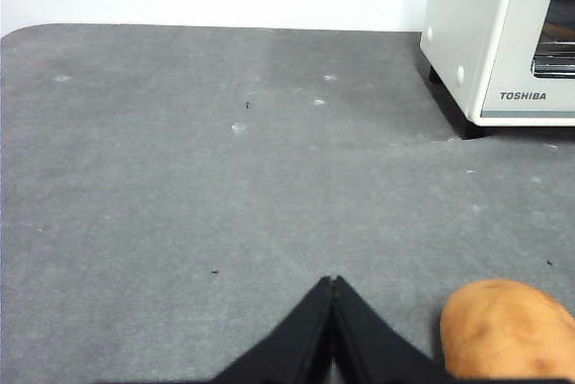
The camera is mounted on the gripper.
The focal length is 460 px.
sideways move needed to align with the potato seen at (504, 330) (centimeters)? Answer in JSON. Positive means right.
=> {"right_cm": 7.0}
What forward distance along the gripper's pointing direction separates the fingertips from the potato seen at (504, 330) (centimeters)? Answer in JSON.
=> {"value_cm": 5.3}
